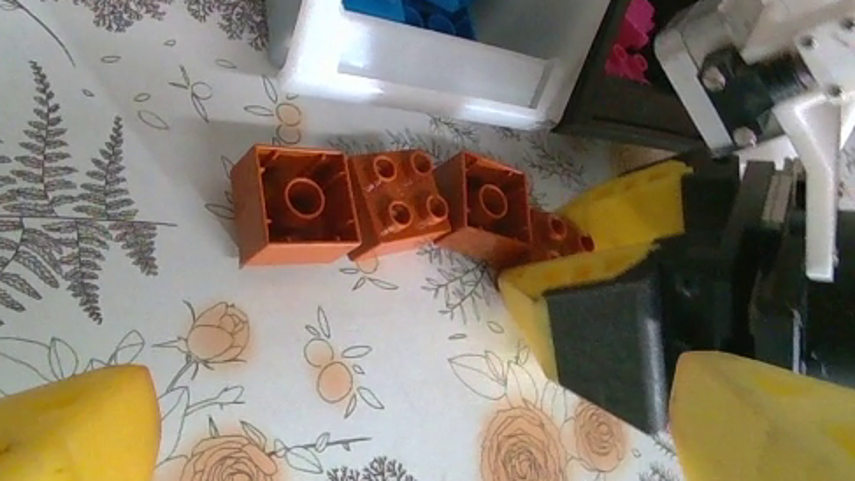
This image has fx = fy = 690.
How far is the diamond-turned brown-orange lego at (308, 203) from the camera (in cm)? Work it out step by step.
Real span ≈ 3.5 cm
Opposite edges: (236, 207), (354, 201)
Span in the image = √((354 − 236)² + (207 − 201)²) = 118 px
Depth = focal length × real span ÷ span in the image = 690 × 3.5 ÷ 118 = 20.5 cm
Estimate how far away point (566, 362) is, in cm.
22.5
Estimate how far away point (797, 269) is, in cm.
18.2
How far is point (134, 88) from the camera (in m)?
0.214
